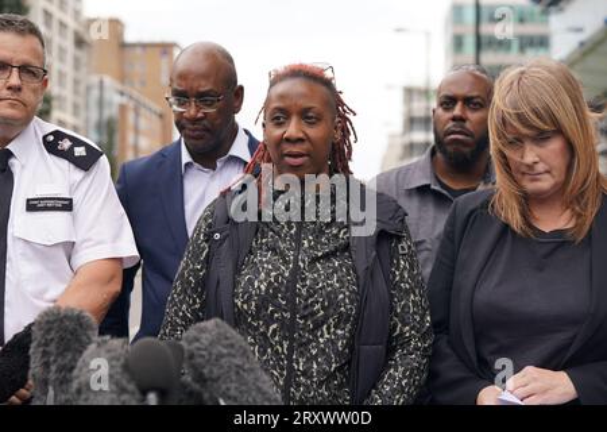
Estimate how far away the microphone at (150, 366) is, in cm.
182.9
